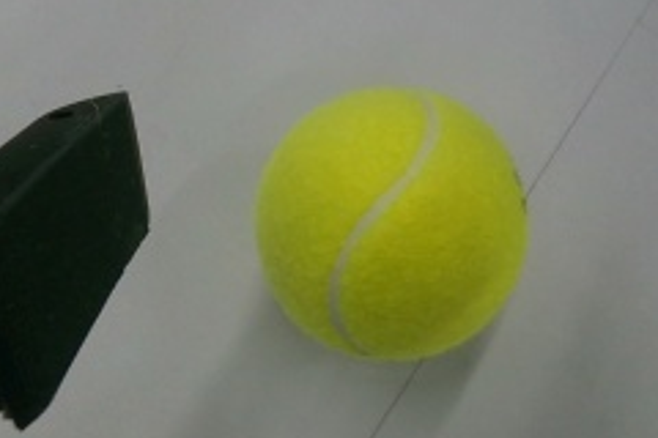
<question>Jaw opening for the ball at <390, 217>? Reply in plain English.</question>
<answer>Roughly 2.4 in.</answer>
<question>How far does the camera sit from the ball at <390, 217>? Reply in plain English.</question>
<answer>Maybe 4.6 in.</answer>
